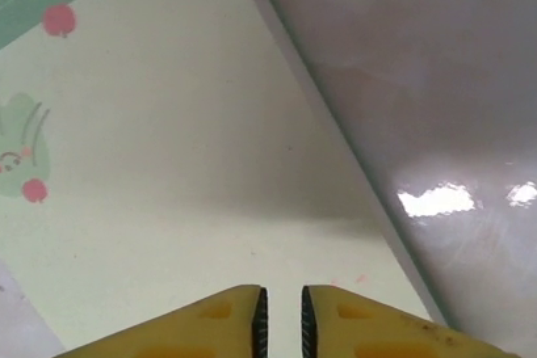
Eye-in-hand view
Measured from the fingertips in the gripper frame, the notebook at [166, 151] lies 2.6 centimetres to the left, 1.5 centimetres up and 3.2 centimetres forward.
